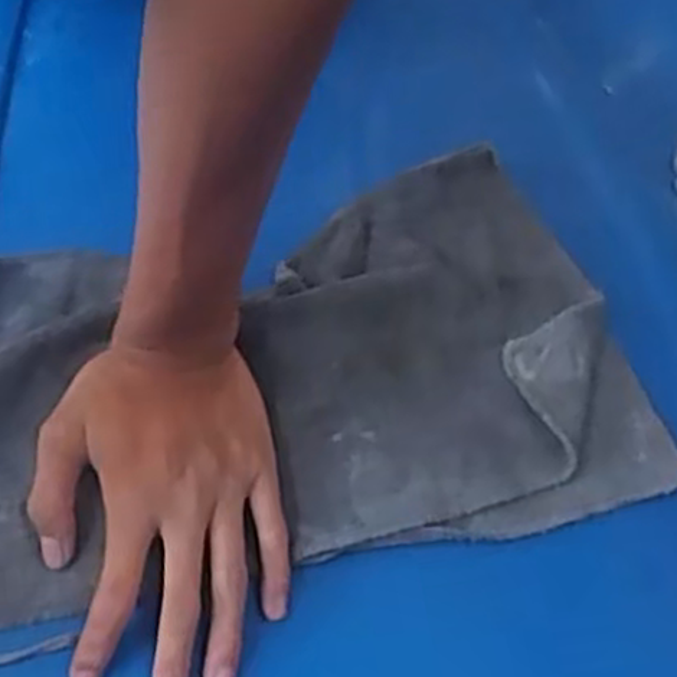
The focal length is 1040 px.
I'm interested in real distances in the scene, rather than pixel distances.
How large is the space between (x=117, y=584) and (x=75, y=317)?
0.462 ft

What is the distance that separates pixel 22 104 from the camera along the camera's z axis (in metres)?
0.587

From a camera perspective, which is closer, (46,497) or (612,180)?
(46,497)

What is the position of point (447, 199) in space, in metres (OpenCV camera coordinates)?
(0.059, -0.077, 0.581)

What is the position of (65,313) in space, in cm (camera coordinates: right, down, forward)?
(-13.8, -1.3, 51.5)

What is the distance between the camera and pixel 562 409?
0.537 m

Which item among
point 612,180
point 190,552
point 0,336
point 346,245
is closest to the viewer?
point 190,552

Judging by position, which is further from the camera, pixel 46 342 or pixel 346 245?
pixel 346 245

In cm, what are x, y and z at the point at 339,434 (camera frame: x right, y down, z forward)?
(0.0, 4.6, 50.8)

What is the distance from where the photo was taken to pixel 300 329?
0.510 metres

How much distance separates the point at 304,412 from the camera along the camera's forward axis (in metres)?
0.505

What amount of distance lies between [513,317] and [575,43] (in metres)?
0.326

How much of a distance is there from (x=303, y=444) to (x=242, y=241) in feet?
0.381

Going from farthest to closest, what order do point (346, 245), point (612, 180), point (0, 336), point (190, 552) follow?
point (612, 180), point (346, 245), point (0, 336), point (190, 552)

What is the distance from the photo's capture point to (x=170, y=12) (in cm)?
34.6

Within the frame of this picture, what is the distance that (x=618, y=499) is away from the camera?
53.6cm

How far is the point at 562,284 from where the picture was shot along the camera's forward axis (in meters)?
0.573

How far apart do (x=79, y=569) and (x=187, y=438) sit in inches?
3.09

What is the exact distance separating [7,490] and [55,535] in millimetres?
40

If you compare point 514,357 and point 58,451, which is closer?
point 58,451

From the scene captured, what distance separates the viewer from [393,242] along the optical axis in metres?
0.556

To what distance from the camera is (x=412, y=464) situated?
51.4cm

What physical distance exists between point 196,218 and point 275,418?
0.133 meters
